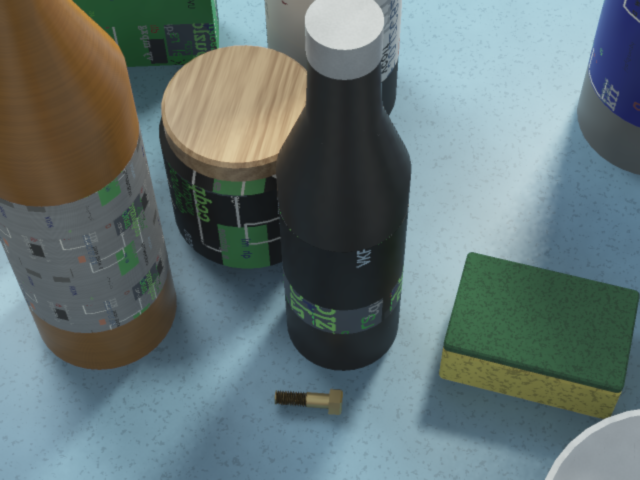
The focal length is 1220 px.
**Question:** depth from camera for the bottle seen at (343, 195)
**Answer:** ~52 cm

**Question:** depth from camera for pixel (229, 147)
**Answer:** ~60 cm

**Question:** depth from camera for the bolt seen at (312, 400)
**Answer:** ~62 cm

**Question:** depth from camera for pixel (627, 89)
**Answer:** ~66 cm

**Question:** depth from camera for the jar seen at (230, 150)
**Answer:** ~60 cm

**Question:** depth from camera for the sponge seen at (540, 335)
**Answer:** ~61 cm

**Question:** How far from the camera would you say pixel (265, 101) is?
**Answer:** ~62 cm

